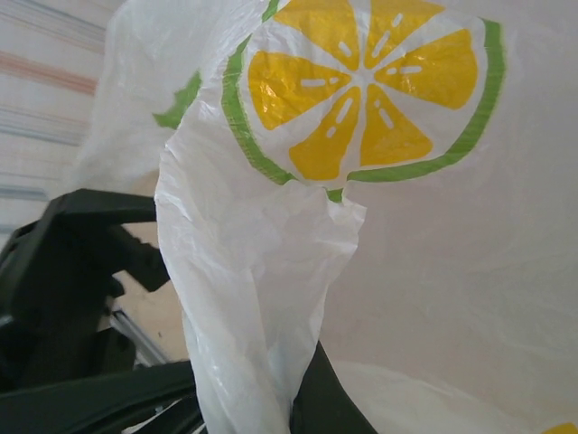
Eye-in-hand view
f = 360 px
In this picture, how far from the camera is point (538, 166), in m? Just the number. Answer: 0.206
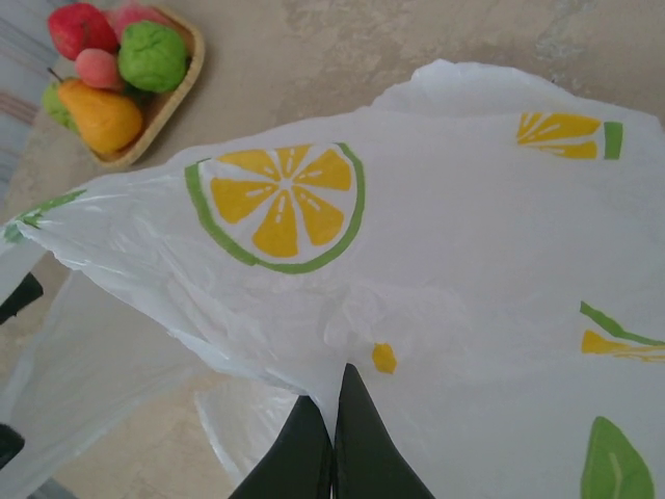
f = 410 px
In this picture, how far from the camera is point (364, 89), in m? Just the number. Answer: 0.368
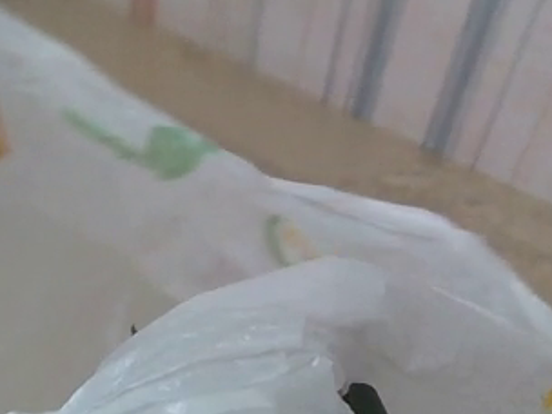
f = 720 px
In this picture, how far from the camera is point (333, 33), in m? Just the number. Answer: 0.674
